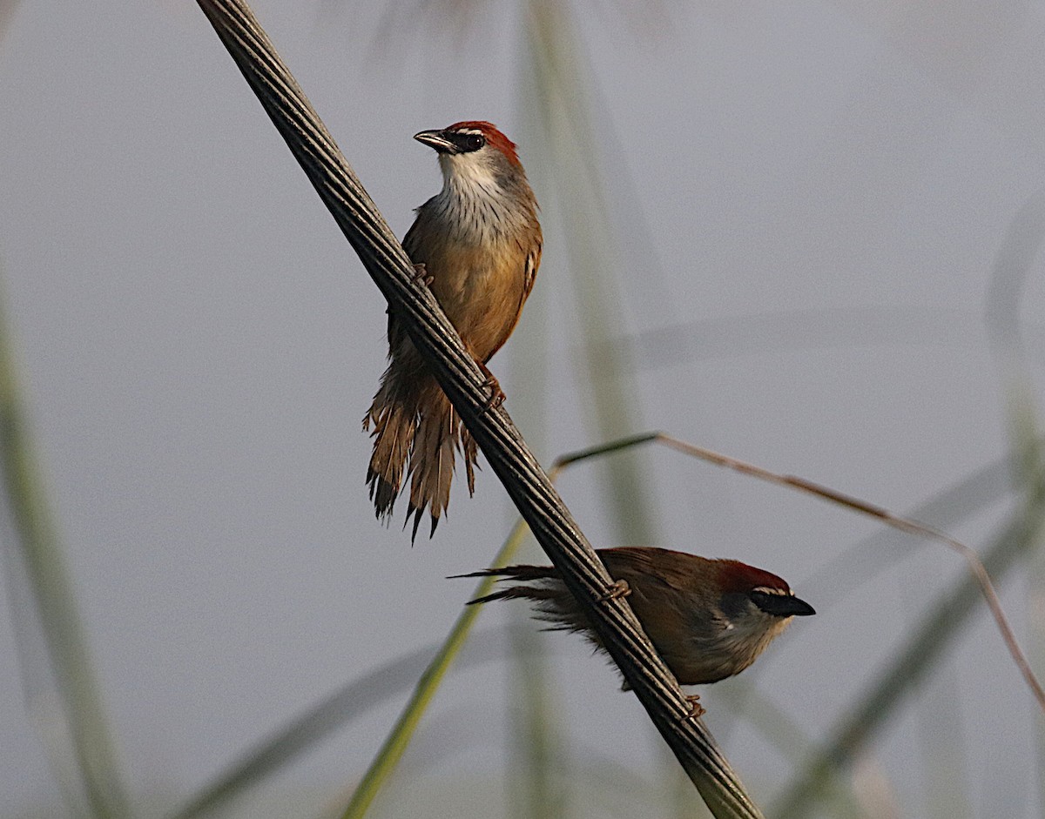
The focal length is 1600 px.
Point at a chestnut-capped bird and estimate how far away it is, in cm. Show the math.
Location: (472, 298)
Edges: (413, 533), (497, 131)
Span in the image = √((497 − 413)² + (533 − 131)²) = 411 px
Actual span ≈ 15.2 cm
Depth = focal length × actual span / span in the image = 1600 × 15.2 / 411 = 59.2 cm
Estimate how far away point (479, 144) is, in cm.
63.5
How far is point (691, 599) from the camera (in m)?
0.673
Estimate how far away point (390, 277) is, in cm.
45.9
